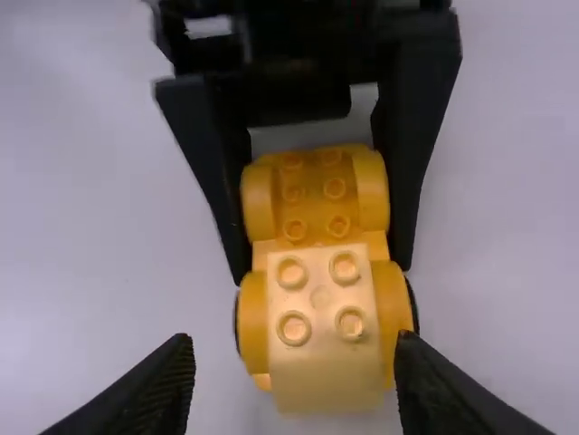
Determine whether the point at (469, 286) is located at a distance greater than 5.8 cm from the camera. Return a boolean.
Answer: True
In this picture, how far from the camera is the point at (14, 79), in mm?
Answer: 245 mm.
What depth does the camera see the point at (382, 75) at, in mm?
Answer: 120 mm.
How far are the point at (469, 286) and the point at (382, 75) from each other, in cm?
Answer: 8.7 cm.
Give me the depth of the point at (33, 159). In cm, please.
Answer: 20.5 cm.
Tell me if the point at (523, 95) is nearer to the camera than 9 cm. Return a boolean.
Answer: False
